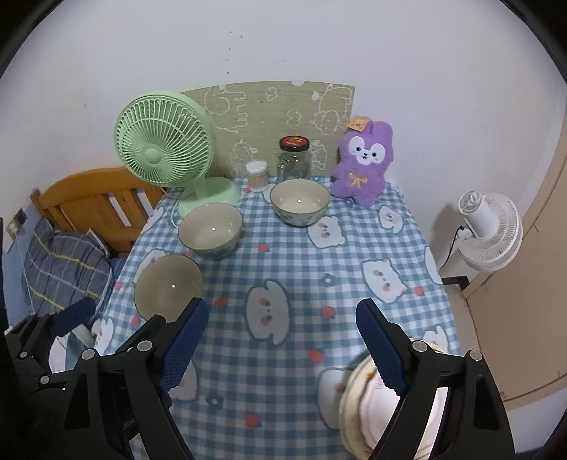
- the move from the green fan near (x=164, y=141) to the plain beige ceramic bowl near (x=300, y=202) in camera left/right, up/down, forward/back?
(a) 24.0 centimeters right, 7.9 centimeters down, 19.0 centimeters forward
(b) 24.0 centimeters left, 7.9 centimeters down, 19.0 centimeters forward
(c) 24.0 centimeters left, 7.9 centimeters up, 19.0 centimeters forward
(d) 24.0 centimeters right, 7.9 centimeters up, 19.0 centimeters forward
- a
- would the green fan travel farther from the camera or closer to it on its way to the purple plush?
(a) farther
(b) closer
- a
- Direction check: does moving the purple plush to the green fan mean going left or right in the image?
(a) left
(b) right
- a
